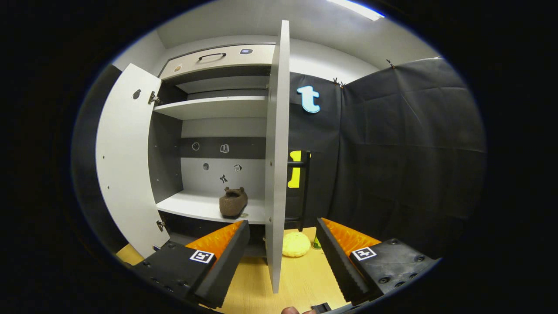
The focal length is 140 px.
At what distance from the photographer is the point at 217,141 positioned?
0.682 m

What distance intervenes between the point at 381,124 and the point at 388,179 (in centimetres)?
43.2

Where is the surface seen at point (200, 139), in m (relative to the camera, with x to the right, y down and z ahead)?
(-0.431, -0.130, 0.666)

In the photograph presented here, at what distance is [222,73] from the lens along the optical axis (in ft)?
1.364

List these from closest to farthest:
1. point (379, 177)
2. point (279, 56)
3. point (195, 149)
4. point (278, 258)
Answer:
point (279, 56) → point (278, 258) → point (195, 149) → point (379, 177)

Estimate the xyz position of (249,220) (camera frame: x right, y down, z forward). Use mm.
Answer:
(-102, 228, 422)

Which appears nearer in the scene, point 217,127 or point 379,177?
point 217,127

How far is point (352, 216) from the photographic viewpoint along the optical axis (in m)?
0.996

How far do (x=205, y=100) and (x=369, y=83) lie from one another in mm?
1171

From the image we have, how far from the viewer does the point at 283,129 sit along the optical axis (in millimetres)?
158

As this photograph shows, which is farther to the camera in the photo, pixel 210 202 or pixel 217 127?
pixel 217 127

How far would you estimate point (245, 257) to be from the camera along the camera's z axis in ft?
1.716

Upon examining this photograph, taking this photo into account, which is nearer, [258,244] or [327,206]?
[258,244]

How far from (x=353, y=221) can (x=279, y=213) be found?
114.0 cm

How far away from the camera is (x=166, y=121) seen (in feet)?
1.541

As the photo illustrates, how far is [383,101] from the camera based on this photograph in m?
0.712

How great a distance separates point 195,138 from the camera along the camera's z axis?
2.162 ft

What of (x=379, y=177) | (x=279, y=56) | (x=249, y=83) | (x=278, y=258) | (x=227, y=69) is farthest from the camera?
(x=379, y=177)

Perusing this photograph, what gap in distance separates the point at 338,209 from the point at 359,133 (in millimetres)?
812

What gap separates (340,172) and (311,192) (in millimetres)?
352

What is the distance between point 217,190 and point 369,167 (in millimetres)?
1043

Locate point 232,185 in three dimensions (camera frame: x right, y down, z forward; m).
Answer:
(-0.254, 0.150, 0.708)

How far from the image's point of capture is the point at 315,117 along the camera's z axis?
1147 millimetres
